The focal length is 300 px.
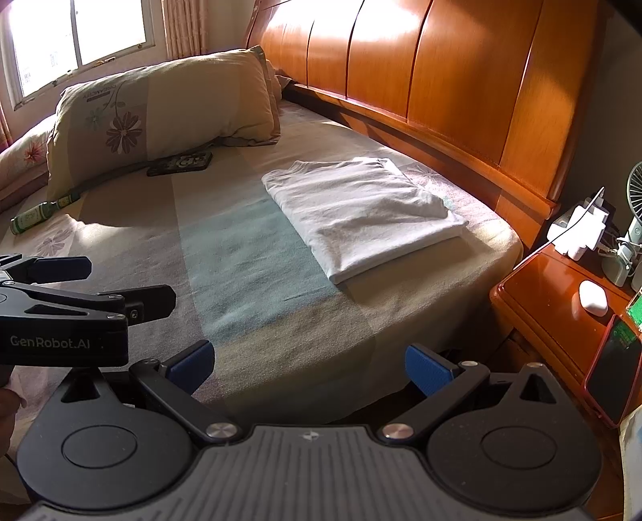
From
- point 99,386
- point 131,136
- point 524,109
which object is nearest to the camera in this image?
point 99,386

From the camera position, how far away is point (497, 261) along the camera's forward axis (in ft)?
1.255

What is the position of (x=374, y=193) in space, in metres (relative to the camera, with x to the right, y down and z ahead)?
(0.100, -0.125, 0.448)

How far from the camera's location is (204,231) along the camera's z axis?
0.449 meters

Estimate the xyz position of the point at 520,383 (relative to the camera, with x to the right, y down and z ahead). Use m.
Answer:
(0.062, 0.032, 0.067)

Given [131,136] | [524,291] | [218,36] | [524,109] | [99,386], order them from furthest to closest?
[218,36] > [131,136] > [524,109] > [524,291] > [99,386]

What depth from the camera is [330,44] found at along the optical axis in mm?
733

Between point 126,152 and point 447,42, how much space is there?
78.2cm

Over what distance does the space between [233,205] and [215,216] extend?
0.126ft

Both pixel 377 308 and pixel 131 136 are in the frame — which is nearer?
pixel 377 308

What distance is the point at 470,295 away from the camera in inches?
14.32

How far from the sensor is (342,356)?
0.307m

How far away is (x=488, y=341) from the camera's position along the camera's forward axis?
37.6 cm

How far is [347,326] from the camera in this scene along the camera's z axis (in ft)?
1.064

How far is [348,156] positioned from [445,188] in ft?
0.738

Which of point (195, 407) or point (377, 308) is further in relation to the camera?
point (377, 308)

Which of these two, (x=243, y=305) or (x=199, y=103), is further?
(x=199, y=103)

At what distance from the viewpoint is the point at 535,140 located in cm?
33.8

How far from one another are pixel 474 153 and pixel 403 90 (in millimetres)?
243

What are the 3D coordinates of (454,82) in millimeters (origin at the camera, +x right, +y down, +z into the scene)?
(279, -373, 442)

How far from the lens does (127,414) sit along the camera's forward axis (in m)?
0.054

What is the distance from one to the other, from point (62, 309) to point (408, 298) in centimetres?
33.5

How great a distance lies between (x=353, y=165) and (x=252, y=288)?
320 mm
